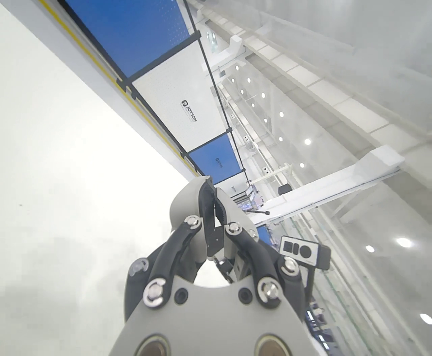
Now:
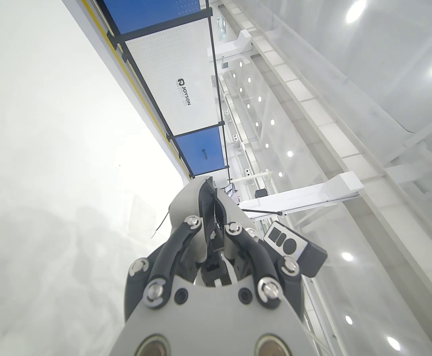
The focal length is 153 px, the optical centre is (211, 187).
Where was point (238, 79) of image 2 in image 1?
[237, 83]
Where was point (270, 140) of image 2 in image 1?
[283, 133]
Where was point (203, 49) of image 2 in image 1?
[199, 67]
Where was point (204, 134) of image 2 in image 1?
[215, 143]
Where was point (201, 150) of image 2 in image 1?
[217, 159]
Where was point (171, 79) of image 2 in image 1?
[176, 103]
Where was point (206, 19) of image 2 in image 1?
[196, 41]
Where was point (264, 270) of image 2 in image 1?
on the gripper
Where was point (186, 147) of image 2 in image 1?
[200, 160]
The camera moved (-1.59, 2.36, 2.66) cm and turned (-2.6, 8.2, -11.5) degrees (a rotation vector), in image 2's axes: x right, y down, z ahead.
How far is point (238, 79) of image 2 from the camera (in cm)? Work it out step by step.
Same point in image 1: (237, 83)
Lens distortion: small
With the camera's turn undone = (237, 83) rotated by (2.6, -8.2, 11.5) degrees = (236, 80)
Disparity in x = 236 - 238 = -2 px, too small to triangulate
Depth ≈ 593.0 cm
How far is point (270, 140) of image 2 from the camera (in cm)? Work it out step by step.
Same point in image 1: (283, 133)
Lens distortion: small
With the camera's turn undone = (283, 133) rotated by (2.6, -8.2, 11.5) degrees = (268, 141)
Disparity in x = 268 - 270 = -2 px, too small to triangulate
Depth ≈ 493.7 cm
